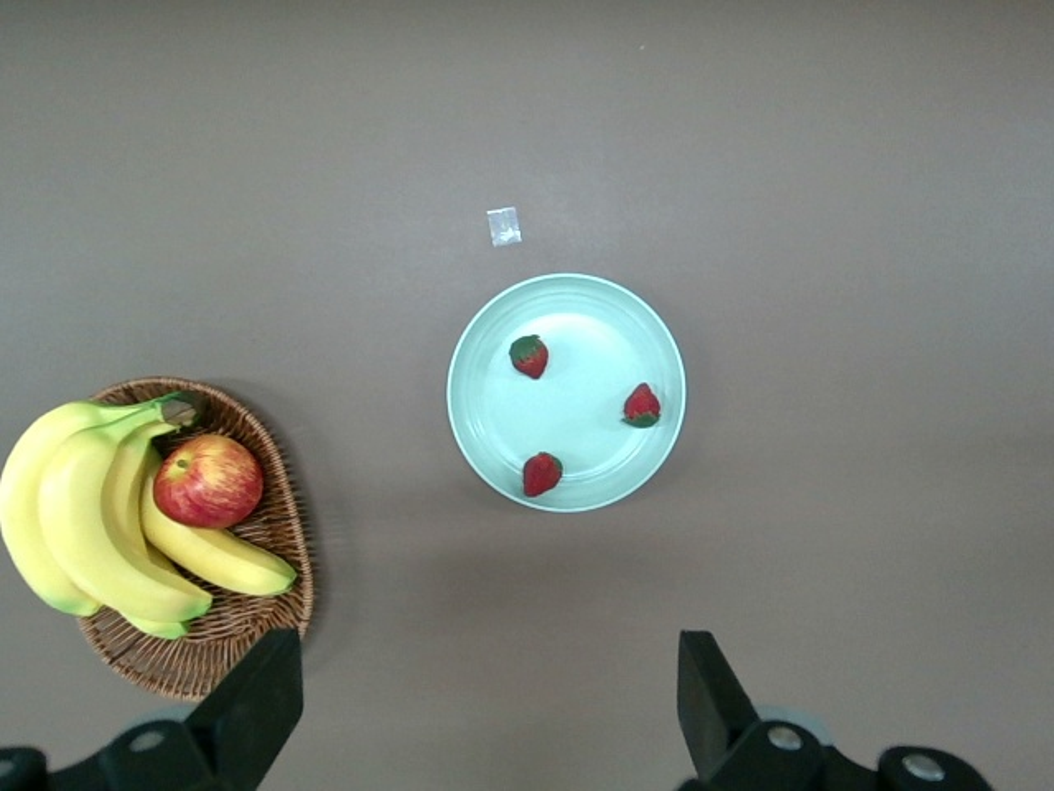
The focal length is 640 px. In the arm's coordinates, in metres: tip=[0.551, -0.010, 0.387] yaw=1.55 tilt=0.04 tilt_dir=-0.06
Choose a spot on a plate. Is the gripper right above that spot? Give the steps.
Plate: at (493, 432)
Going straight down, the gripper lands at: (521, 419)
Error right in the image ≈ -0.025 m
Error up in the image ≈ -0.010 m
Image right, in the arm's axes = (cos(yaw), sin(yaw)) = (cos(1.55), sin(1.55)) = (0.021, 1.000)
Image up, in the arm's axes = (-sin(yaw), cos(yaw)) = (-1.000, 0.021)
Move = error right * image right + error up * image up = -0.025 * (0.021, 1.000) + (-0.010) * (-1.000, 0.021) = (0.009, -0.025) m
New position = tip + move = (0.551, -0.010) + (0.009, -0.025) = (0.560, -0.035) m
Distance to move = sqrt(0.009^2 + (-0.025)^2) = 0.027 m
Lined up (within 0.02 m)? 0.027 >= 0.02, so no
